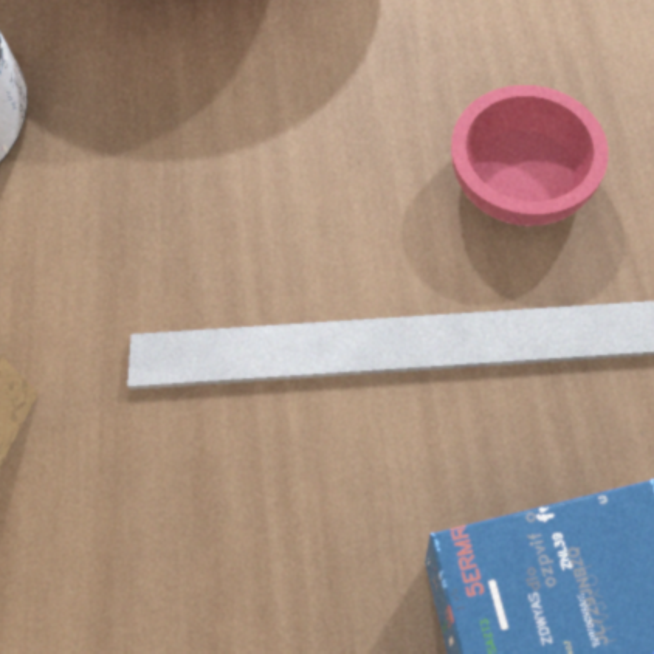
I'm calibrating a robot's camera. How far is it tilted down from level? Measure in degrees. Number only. 65
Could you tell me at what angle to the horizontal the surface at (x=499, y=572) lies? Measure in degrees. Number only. 0
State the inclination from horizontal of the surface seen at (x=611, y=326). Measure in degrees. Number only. 0
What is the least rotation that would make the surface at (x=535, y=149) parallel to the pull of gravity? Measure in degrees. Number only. 90
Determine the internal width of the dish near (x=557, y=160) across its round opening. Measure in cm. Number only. 4
